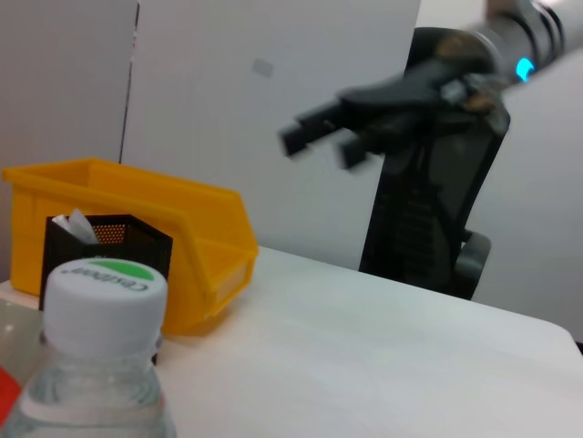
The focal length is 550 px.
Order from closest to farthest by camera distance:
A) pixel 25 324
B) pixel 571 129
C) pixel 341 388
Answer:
pixel 25 324, pixel 341 388, pixel 571 129

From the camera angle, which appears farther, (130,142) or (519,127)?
(519,127)

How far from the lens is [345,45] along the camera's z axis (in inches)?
30.88

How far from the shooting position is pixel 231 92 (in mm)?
822

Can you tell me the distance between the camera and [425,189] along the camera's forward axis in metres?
1.704

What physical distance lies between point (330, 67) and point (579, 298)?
194.2 centimetres

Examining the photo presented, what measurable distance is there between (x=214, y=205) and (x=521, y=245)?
77.26 inches

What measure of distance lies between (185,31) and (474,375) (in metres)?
0.600

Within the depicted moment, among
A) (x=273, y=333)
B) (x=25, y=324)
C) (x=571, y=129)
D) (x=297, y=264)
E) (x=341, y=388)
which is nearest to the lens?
(x=25, y=324)

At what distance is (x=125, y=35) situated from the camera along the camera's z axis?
797mm

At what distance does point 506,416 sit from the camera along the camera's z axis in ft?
1.581

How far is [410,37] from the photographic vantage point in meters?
0.774

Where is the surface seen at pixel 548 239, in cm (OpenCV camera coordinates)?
(105.4, 7.4, 224.1)

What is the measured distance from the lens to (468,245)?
1.387 m

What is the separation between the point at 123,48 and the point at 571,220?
1975 millimetres

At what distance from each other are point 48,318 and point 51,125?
0.593m

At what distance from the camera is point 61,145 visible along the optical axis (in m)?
0.705

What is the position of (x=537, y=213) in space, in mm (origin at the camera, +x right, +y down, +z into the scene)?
(1003, -28, 2222)

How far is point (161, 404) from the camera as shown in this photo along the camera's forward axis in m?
0.163

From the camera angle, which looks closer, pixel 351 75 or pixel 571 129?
pixel 351 75

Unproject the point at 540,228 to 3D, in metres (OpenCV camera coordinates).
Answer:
(1.019, 0.030, 2.235)

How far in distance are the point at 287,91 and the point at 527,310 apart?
1.893m

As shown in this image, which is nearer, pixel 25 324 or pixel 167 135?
pixel 25 324
